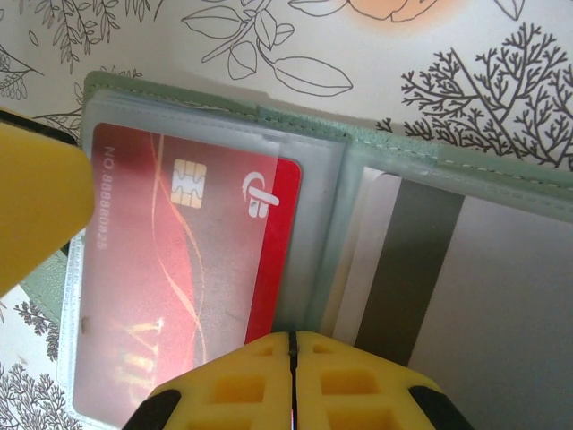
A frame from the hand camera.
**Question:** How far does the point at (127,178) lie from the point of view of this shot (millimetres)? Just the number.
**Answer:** 88

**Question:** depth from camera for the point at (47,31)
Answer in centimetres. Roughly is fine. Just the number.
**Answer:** 11

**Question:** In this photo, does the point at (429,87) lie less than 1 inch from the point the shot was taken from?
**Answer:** no

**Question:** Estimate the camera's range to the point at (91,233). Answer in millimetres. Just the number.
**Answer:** 92

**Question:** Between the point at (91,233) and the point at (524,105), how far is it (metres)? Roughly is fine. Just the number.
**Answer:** 0.11

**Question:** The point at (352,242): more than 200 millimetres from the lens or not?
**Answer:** no

